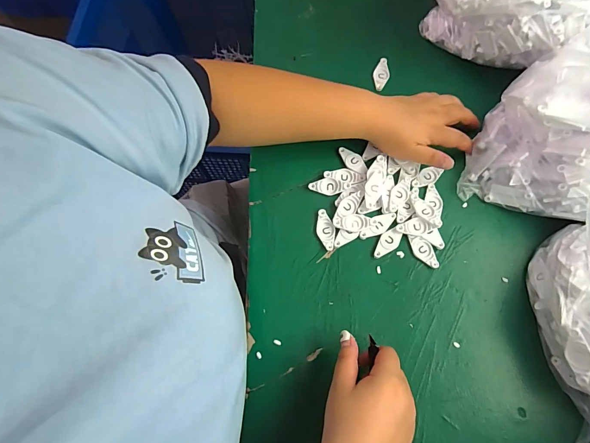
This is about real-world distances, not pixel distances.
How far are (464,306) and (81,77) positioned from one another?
0.42 metres

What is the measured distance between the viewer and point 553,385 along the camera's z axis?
34.5cm

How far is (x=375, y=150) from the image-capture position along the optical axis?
45.8 cm

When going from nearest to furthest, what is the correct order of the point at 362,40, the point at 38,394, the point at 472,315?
the point at 38,394 < the point at 472,315 < the point at 362,40

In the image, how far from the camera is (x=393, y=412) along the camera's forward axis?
286 millimetres

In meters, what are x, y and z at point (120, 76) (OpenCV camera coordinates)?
(-0.140, -0.117, 0.292)

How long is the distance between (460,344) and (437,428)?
0.300 ft

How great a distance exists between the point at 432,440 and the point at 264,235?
302 mm

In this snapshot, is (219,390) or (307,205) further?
(307,205)

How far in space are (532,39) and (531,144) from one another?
13.4 cm

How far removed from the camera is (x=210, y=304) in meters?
0.27

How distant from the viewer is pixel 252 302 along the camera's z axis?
1.367 ft

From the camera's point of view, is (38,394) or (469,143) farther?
(469,143)

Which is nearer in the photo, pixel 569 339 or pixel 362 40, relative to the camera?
pixel 569 339

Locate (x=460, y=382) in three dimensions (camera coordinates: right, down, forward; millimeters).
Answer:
(183, 178, 355)

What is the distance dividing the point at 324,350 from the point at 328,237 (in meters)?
0.14

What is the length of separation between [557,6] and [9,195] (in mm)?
536

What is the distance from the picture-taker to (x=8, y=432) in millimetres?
182

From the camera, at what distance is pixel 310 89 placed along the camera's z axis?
40.3 cm

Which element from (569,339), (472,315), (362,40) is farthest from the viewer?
(362,40)

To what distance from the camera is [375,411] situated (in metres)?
0.29

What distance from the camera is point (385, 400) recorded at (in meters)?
0.29

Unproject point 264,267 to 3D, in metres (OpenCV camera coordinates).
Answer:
(-0.037, 0.058, 0.430)
